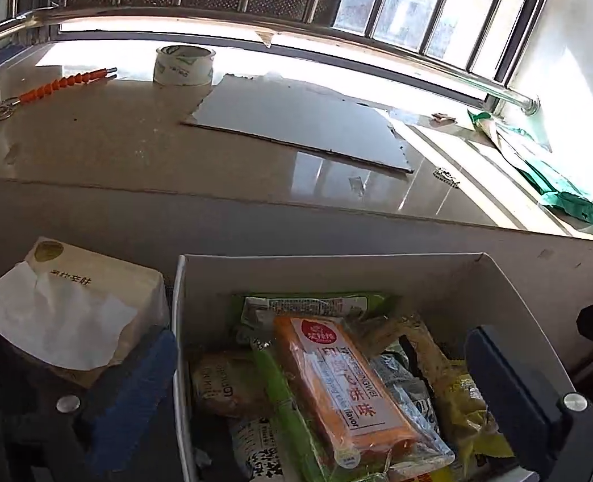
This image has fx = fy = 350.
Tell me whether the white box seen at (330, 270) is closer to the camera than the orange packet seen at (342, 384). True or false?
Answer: false
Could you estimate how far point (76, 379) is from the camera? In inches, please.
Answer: 9.1 inches
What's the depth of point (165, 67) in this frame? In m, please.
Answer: 0.446 meters
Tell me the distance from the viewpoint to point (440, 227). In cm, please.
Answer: 35.0 centimeters
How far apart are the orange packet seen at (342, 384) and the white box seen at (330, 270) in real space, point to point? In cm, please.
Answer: 9.7 centimeters
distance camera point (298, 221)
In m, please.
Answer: 0.318 meters
